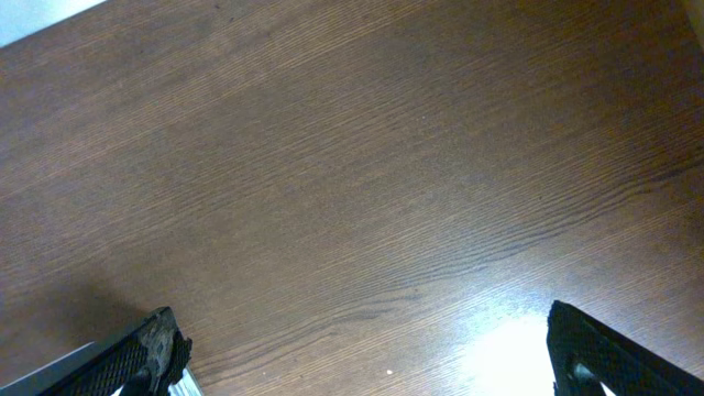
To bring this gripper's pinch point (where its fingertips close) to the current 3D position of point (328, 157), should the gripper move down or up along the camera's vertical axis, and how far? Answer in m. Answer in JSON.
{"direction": "up", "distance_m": 0.075}

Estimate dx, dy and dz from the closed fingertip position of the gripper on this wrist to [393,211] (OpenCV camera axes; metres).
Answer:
(0.046, -0.019, 0.277)

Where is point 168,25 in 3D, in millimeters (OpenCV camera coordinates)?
(-191, -181, 375)

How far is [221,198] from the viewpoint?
14.69 inches

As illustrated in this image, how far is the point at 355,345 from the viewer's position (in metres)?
0.372

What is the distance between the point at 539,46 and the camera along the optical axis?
14.59 inches

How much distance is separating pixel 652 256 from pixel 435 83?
291 mm

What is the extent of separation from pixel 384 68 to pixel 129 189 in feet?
0.975

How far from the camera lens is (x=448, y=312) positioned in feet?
1.217

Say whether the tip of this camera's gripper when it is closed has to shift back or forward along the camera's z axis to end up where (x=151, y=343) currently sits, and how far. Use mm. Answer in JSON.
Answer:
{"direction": "back", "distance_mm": 19}

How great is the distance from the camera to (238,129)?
1.225 ft

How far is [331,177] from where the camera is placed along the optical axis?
37.2cm

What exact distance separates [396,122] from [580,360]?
1.039 ft

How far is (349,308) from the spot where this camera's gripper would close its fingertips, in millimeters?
289

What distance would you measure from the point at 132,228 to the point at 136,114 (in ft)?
0.393

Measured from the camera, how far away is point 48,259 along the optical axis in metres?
0.375

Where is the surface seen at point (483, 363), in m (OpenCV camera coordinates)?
(0.141, 0.174, 0.371)

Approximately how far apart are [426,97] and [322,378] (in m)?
0.314

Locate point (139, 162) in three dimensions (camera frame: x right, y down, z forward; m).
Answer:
(-0.221, -0.036, 0.374)

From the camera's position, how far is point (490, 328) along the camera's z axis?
1.216ft

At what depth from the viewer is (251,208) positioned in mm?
373

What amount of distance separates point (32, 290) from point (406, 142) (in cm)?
42.5
